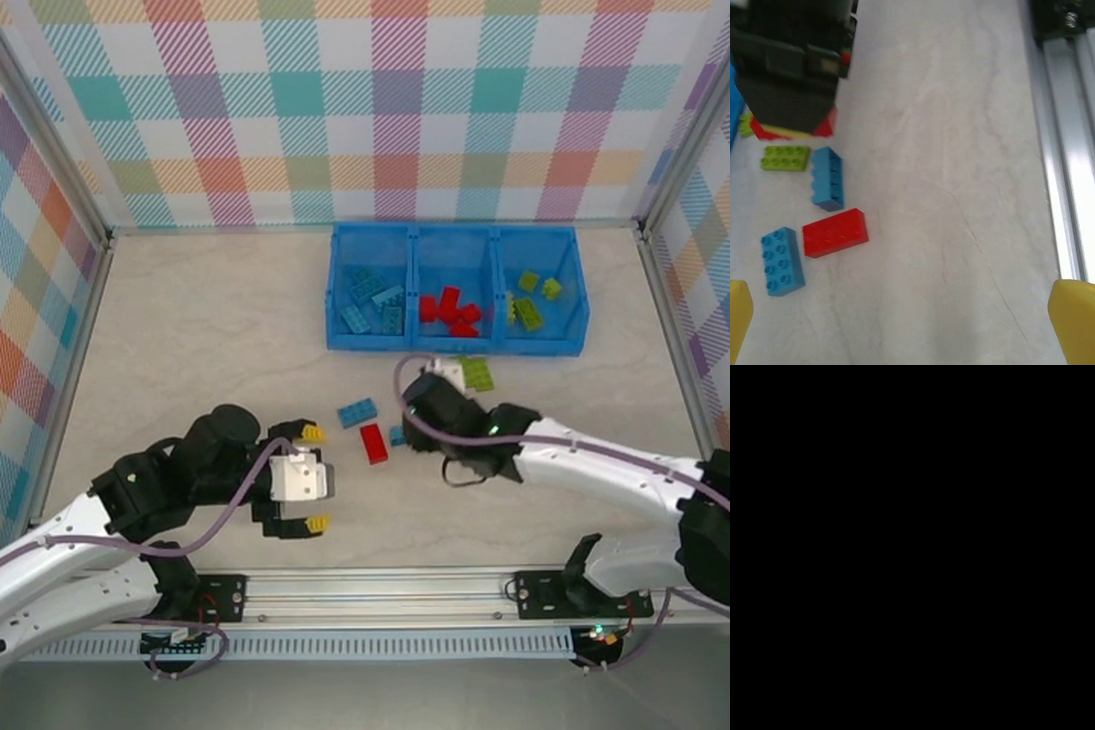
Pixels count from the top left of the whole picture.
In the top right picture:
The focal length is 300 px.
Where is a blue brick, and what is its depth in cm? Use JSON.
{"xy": [782, 260], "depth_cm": 29.6}
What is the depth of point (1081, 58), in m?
0.31
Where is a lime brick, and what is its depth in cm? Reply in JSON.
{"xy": [785, 157], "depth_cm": 36.1}
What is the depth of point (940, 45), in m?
0.37
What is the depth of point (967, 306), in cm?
25.0
